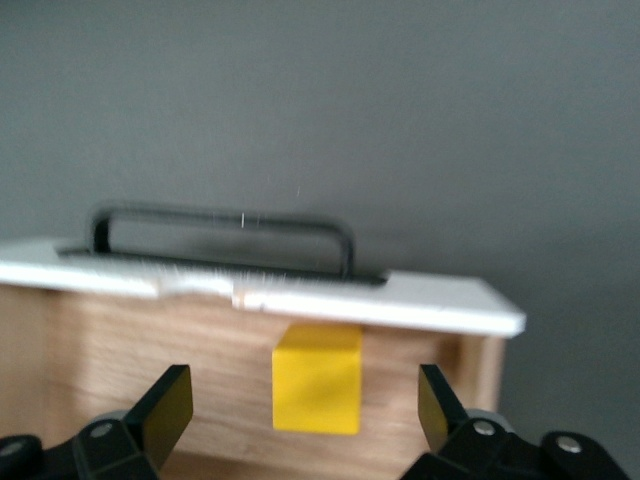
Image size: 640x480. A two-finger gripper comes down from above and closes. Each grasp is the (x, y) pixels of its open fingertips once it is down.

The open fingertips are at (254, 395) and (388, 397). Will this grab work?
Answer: Yes

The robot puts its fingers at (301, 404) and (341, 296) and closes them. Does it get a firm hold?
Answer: No

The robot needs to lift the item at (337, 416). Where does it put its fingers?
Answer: [[264, 365], [377, 370]]

